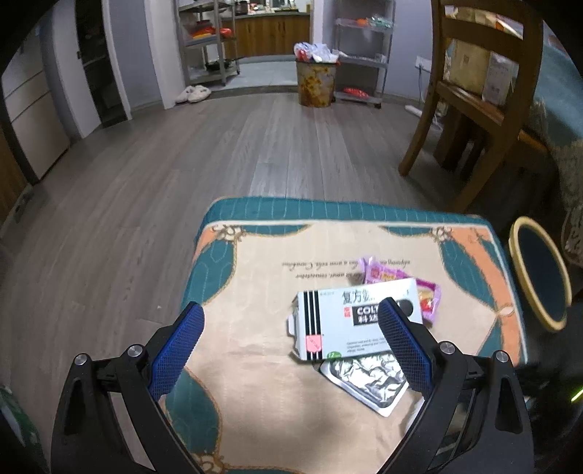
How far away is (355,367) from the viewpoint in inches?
7.63

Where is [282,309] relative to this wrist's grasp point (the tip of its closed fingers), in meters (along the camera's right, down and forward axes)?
(-0.011, 0.041, 0.112)

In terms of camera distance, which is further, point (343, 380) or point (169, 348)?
point (343, 380)

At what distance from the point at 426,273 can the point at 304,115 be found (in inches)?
42.60

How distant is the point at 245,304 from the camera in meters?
0.24

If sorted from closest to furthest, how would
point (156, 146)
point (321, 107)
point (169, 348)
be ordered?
point (169, 348)
point (156, 146)
point (321, 107)

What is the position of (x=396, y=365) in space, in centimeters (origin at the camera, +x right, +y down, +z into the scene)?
(10.8, 13.0, 19.0)

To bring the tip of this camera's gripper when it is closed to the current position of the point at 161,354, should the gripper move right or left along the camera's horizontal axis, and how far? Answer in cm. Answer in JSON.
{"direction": "left", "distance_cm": 4.9}

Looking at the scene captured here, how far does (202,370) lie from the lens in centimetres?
19.5

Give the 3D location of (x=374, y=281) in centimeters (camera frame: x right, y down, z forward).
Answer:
(9.0, 4.4, 23.2)

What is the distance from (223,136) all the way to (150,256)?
671 millimetres

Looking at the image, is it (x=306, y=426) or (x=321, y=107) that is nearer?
(x=306, y=426)

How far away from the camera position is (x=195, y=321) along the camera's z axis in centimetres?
9.8

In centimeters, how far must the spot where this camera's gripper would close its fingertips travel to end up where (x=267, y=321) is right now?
11.8

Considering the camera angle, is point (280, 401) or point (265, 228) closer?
point (280, 401)

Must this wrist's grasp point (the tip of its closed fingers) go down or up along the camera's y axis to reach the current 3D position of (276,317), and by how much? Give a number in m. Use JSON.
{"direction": "down", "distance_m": 0.049}

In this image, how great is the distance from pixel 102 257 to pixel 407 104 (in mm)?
1978

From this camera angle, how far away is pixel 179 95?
1.36m

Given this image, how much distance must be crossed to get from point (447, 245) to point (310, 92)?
115.5 cm

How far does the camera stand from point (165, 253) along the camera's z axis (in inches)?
22.02

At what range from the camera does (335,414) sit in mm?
172

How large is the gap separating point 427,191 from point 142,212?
103.8cm

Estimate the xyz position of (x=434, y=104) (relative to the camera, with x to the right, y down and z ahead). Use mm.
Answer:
(458, -441, 515)

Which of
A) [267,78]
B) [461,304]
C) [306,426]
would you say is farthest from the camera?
[267,78]

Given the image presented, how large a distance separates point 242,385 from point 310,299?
11.6 cm

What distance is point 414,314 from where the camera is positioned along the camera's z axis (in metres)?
0.20

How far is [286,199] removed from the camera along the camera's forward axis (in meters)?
0.33
